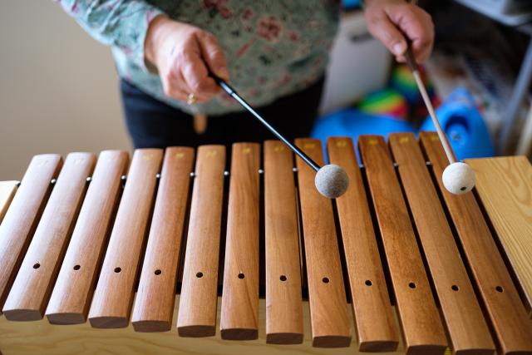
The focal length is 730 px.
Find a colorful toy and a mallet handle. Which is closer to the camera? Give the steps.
Colorful toy: pixel (385, 104), depth ≈ 195.2 cm
Mallet handle: pixel (428, 102), depth ≈ 95.7 cm
Depths: 95.7 < 195.2
Answer: mallet handle
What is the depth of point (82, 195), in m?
1.01
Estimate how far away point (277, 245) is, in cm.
92.0
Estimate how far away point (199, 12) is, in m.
1.04
